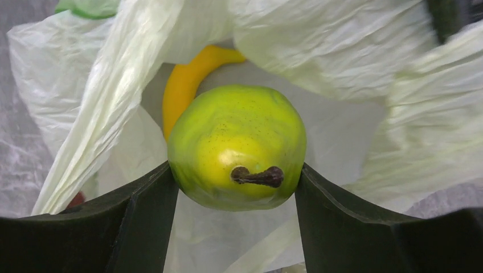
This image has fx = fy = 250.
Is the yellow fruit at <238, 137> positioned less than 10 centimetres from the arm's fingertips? Yes
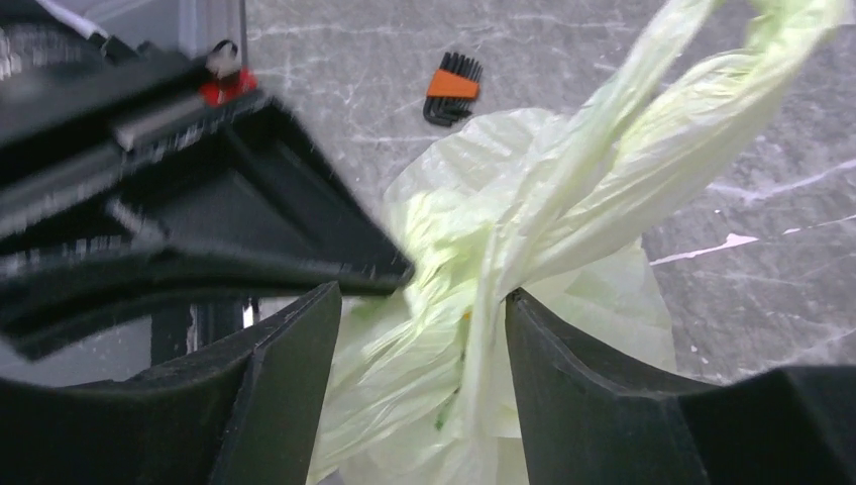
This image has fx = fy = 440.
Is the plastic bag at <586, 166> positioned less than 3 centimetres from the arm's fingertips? No
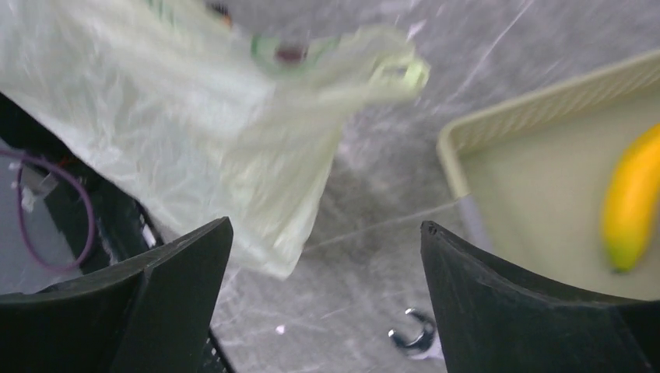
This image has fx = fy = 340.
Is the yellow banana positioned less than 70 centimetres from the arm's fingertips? Yes
